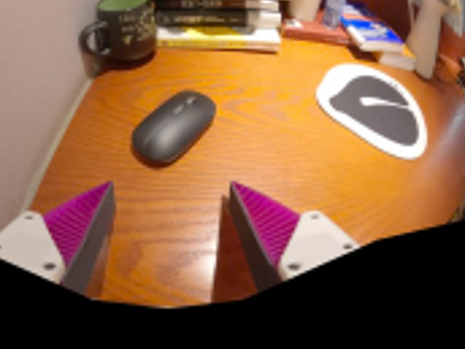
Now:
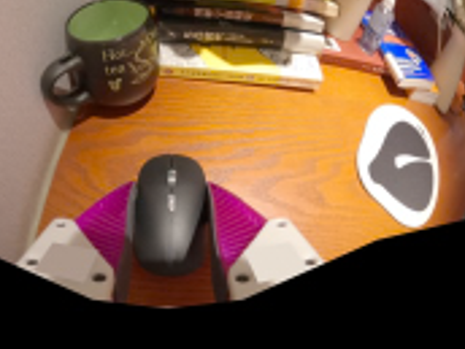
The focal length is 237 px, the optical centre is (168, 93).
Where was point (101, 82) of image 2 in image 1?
[118, 38]
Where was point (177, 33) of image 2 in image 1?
[170, 18]
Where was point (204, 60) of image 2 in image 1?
[189, 35]
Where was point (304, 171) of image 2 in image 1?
[265, 98]
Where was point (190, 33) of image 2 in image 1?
[179, 18]
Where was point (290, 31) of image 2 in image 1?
[252, 11]
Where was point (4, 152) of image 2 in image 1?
[53, 68]
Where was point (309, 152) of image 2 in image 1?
[270, 87]
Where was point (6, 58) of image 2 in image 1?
[63, 13]
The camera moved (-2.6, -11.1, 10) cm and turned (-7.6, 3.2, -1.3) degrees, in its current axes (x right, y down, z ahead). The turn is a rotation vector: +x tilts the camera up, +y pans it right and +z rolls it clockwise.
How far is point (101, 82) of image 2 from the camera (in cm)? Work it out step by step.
Same point in image 1: (118, 38)
Lens distortion: small
With the camera's turn undone = (118, 38) rotated by (7.6, -3.2, 1.3) degrees = (103, 1)
Parallax in y = 1 − 82 = -81 px
Pixels from centre = 1 − 93 = -92 px
Depth = (focal length × move down − pixels from centre × move ahead) ÷ parallax = (237 × (-11.1) − (-92) × 10) ÷ (-81) = (-2630.7 − (-920)) ÷ (-81) = -1710.7 ÷ (-81) = 21.1 cm
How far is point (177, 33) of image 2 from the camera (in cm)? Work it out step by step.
Same point in image 1: (170, 18)
Lens distortion: small
With the camera's turn undone = (170, 18) rotated by (7.6, -3.2, 1.3) degrees = (159, -19)
Parallax in y = -19 − 33 = -52 px
Pixels from centre = -19 − 93 = -112 px
Depth = (focal length × move down − pixels from centre × move ahead) ÷ parallax = (237 × (-11.1) − (-112) × 10) ÷ (-52) = (-2630.7 − (-1120)) ÷ (-52) = -1510.7 ÷ (-52) = 29.1 cm
